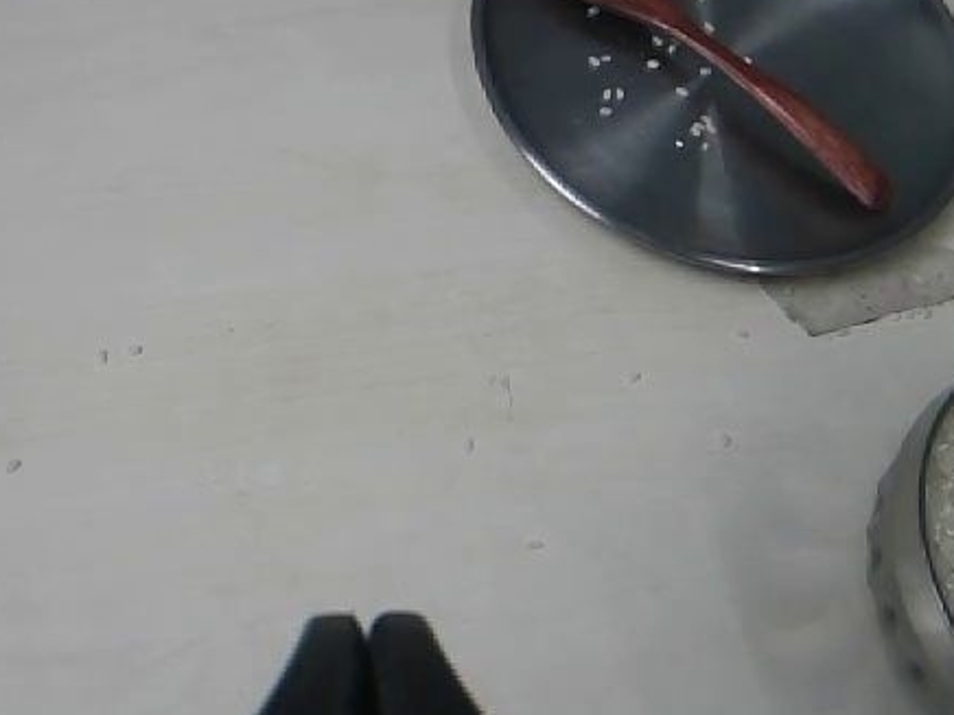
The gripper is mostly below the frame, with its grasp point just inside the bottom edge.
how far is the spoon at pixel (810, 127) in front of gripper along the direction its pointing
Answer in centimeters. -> 32.7 cm.
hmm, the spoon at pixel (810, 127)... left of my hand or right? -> Going by the photo, right.
